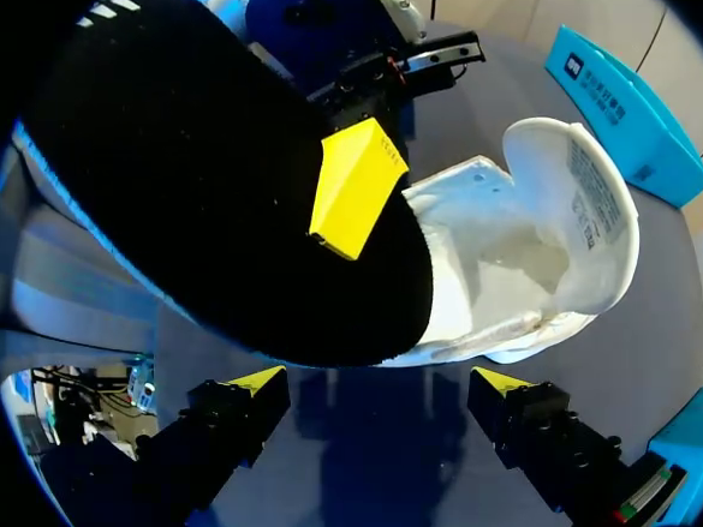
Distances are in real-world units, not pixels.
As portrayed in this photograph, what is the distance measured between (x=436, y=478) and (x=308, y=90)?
293 mm

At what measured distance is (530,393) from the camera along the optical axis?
6.3cm

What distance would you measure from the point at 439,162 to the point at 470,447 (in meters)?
0.28

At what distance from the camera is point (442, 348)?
9.9 cm

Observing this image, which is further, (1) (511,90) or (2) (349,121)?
(1) (511,90)

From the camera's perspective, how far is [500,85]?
290 millimetres

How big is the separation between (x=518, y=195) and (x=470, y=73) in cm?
37.8

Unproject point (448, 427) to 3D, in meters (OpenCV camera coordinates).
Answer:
(0.075, 0.132, 0.160)

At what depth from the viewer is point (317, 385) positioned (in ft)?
0.61

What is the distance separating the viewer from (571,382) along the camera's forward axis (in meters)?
0.15

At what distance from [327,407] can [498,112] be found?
40.9 centimetres

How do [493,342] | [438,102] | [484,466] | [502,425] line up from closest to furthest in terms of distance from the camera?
[502,425] → [493,342] → [484,466] → [438,102]

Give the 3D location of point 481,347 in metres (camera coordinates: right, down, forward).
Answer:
(0.054, 0.035, 0.091)

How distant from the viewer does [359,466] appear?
159 mm

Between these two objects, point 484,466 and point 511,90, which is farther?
point 511,90

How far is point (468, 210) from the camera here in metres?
0.13

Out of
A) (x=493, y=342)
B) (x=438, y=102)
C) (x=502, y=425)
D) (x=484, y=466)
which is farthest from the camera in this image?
(x=438, y=102)

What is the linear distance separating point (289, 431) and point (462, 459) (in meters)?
0.15

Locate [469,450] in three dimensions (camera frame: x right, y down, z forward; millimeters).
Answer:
(93, 154, 149)

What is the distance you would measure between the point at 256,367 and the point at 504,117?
421 mm

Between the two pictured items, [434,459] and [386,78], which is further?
[434,459]

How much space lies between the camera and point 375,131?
0.07 meters

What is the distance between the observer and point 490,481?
0.13m
